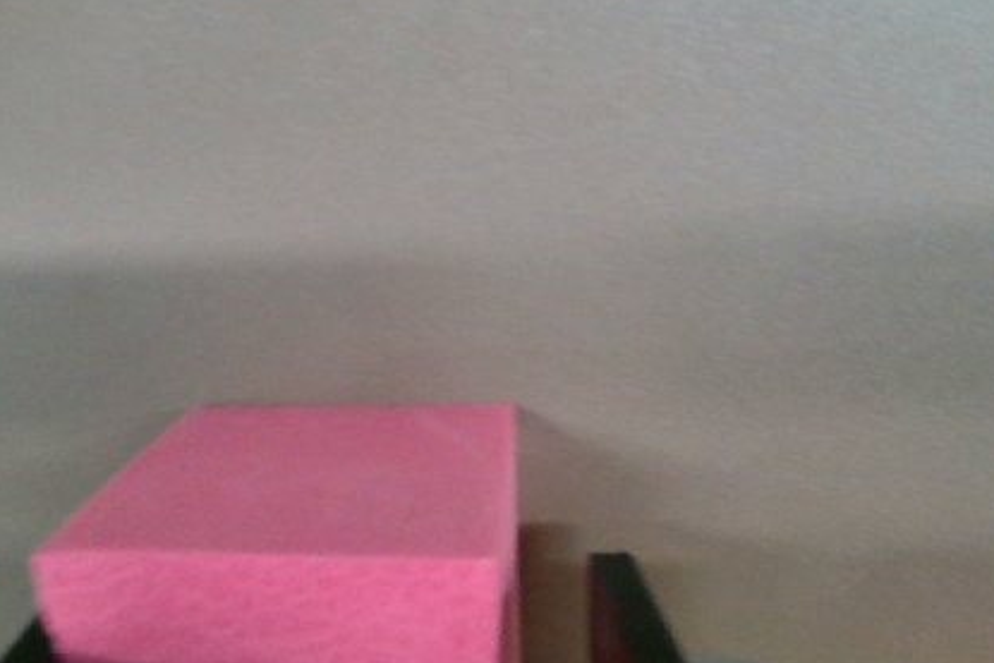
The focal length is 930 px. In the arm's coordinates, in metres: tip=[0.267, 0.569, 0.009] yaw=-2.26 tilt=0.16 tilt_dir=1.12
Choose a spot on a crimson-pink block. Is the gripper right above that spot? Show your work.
Crimson-pink block: pixel (279, 601)
Going straight down, the gripper lands at: (359, 582)
Gap right in the picture ≈ -0.001 m
Gap up in the picture ≈ 0.021 m (measured in the arm's xy plane; from this camera angle, the point appears below the landing spot)
Picture right, in the arm's axes = (cos(yaw), sin(yaw)) = (cos(-2.26), sin(-2.26)) = (-0.636, -0.772)
Picture up, in the arm's axes = (-sin(yaw), cos(yaw)) = (0.772, -0.636)
Move = gap right × picture right + gap up × picture up = -0.001 × (-0.636, -0.772) + 0.021 × (0.772, -0.636) = (0.017, -0.013) m
Target = tip + move = (0.267, 0.569) + (0.017, -0.013) = (0.284, 0.556) m
Length of the move = √(0.017² + (-0.013)²) = 0.021 m
Lined up (within 0.02 m)? 0.021 ≥ 0.02, so no
